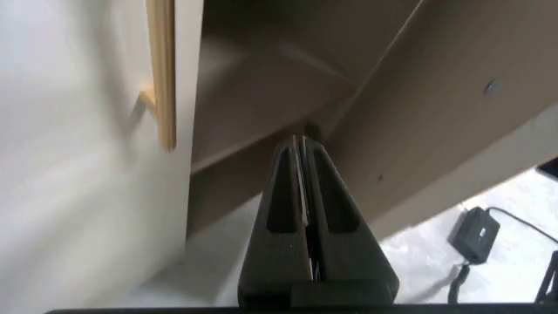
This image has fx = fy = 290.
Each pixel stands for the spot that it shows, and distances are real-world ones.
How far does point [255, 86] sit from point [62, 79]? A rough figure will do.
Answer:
0.35 m.
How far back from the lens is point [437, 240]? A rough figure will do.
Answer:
0.92 m.
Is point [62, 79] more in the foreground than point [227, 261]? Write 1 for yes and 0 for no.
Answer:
1
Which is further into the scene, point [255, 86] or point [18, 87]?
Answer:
Point [255, 86].
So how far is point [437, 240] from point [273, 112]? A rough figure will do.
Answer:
0.78 m.
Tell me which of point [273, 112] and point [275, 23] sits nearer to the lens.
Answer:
Point [273, 112].
